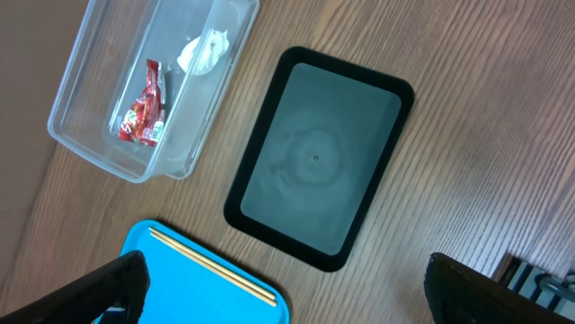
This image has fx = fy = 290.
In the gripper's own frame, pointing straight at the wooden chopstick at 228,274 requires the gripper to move down.
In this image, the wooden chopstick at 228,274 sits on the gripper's left.
